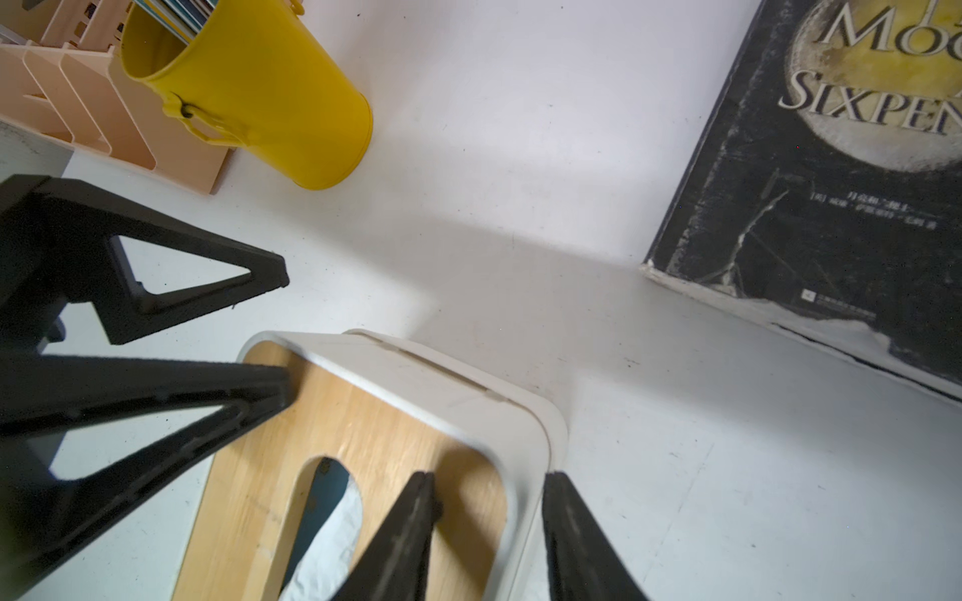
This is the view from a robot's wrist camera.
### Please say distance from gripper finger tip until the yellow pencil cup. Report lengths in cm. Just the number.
24

